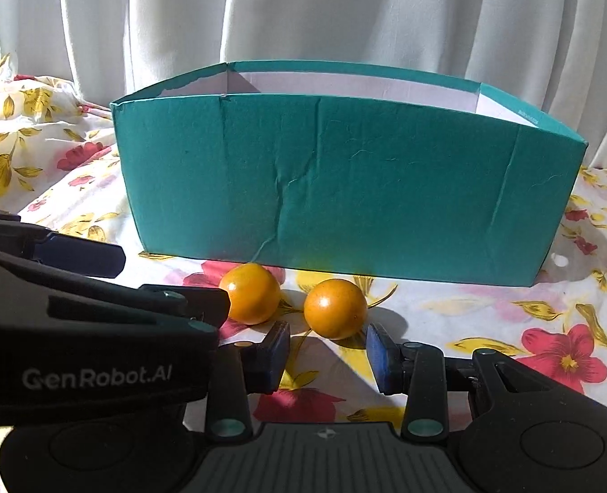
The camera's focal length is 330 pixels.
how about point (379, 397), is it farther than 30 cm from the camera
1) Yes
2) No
2) No
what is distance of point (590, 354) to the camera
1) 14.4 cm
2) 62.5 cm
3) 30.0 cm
1) 14.4 cm
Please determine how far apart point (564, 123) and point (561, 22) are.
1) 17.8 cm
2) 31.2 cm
1) 17.8 cm
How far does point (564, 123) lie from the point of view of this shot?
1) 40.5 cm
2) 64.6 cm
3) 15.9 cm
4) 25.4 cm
1) 40.5 cm
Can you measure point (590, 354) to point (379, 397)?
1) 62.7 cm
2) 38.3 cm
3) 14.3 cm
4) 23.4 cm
3) 14.3 cm
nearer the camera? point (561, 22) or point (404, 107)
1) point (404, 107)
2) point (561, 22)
1) point (404, 107)
